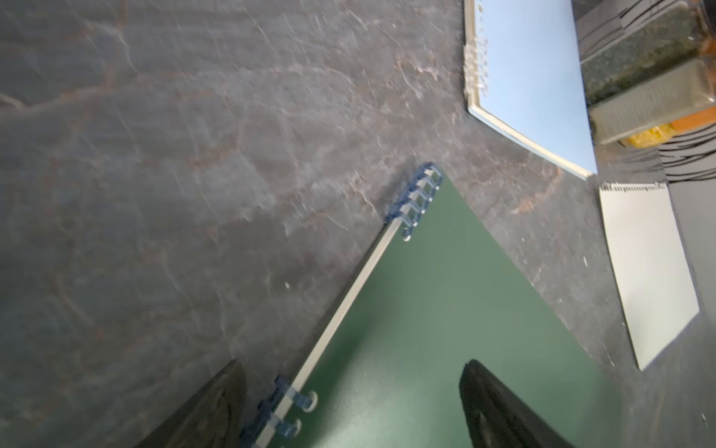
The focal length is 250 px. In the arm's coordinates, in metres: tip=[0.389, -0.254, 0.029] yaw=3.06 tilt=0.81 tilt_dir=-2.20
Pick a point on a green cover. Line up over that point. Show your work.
Green cover: pixel (445, 310)
Spot straight below the gripper: (332, 353)
Offset right in the picture ≈ 0.073 m
Offset up in the picture ≈ 0.013 m
Picture right, in the arm's axes = (cos(yaw), sin(yaw)) = (cos(3.06), sin(3.06)) = (-0.997, 0.082)
Picture up, in the arm's axes = (-sin(yaw), cos(yaw)) = (-0.082, -0.997)
Move = offset right · picture right + offset up · picture up = 0.073 · (-0.997, 0.082) + 0.013 · (-0.082, -0.997) = (-0.074, -0.007) m
New position = tip + move = (0.389, -0.254) + (-0.074, -0.007) = (0.315, -0.261) m
Distance to move = √((-0.074)² + (-0.007)²) = 0.074 m
Lined up already (within 0.02 m)? 0.074 ≥ 0.02, so no
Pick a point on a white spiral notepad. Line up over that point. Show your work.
White spiral notepad: pixel (650, 279)
Spot straight below the gripper: (332, 353)
Offset right in the picture ≈ 0.417 m
Offset up in the picture ≈ 0.030 m
Picture right, in the arm's axes = (cos(yaw), sin(yaw)) = (cos(3.06), sin(3.06)) = (-0.997, 0.082)
Picture up, in the arm's axes = (-sin(yaw), cos(yaw)) = (-0.082, -0.997)
Move = offset right · picture right + offset up · picture up = 0.417 · (-0.997, 0.082) + 0.030 · (-0.082, -0.997) = (-0.418, 0.004) m
New position = tip + move = (0.389, -0.254) + (-0.418, 0.004) = (-0.029, -0.250) m
Distance to move = √((-0.418)² + 0.004²) = 0.418 m
Lined up already (within 0.02 m)? 0.418 ≥ 0.02, so no
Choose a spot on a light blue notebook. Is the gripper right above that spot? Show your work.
Light blue notebook: pixel (535, 78)
Spot straight below the gripper: (332, 353)
Offset right in the picture ≈ 0.200 m
Offset up in the picture ≈ 0.205 m
Picture right, in the arm's axes = (cos(yaw), sin(yaw)) = (cos(3.06), sin(3.06)) = (-0.997, 0.082)
Picture up, in the arm's axes = (-sin(yaw), cos(yaw)) = (-0.082, -0.997)
Move = offset right · picture right + offset up · picture up = 0.200 · (-0.997, 0.082) + 0.205 · (-0.082, -0.997) = (-0.216, -0.188) m
New position = tip + move = (0.389, -0.254) + (-0.216, -0.188) = (0.173, -0.442) m
Distance to move = √((-0.216)² + (-0.188)²) = 0.286 m
Lined up (within 0.02 m)? 0.286 ≥ 0.02, so no
